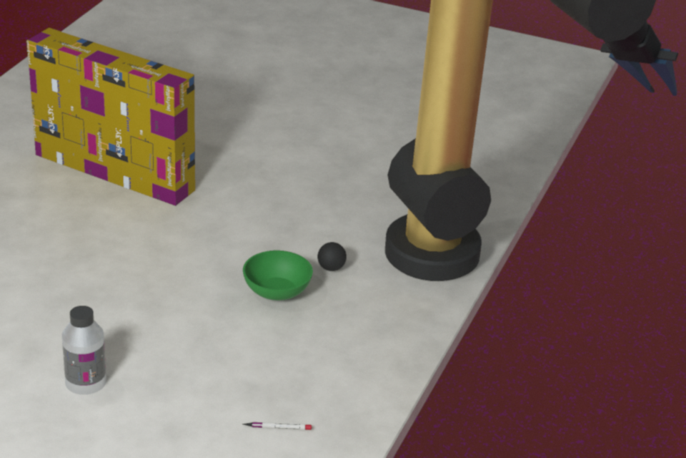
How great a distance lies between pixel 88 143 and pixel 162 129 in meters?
0.160

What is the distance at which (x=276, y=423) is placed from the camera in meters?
1.877

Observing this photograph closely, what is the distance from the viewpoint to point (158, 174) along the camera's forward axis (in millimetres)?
2280

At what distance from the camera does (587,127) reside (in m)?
4.247

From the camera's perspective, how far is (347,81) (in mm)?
2662

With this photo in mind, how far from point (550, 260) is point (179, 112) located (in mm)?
1666

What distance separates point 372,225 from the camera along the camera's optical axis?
227.7 cm

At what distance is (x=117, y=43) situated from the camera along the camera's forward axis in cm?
274.5

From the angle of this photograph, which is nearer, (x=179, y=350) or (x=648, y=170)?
(x=179, y=350)

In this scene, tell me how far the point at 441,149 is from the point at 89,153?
23.49 inches

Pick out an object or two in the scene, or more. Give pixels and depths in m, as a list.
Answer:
- bowl (277, 274): 2.147 m
- bottle (83, 353): 1.878 m

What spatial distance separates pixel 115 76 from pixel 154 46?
0.522 meters

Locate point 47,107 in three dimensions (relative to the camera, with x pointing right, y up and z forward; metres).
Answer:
(-0.464, 0.190, 2.334)

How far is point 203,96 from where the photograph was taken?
2.592 metres

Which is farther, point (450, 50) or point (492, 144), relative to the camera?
point (492, 144)

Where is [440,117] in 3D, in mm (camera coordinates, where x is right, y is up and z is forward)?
(134, 154, 2046)

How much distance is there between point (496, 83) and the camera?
105.74 inches

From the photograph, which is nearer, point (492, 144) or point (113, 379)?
point (113, 379)
